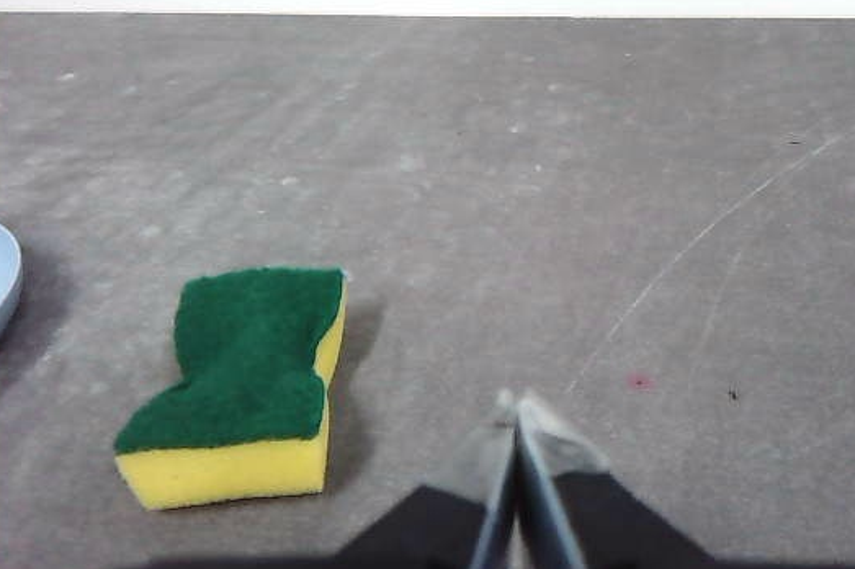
- find the forward offset of the sponge from the fingertips along the gripper's pointing direction
(in inches)
- That'd be 3.6 inches.
- To have my jaws aim straight at the sponge, which way in my camera view: up or down?
- That's a move down.
- Do we move right or left to line up with the sponge?
- Confirmed: left.
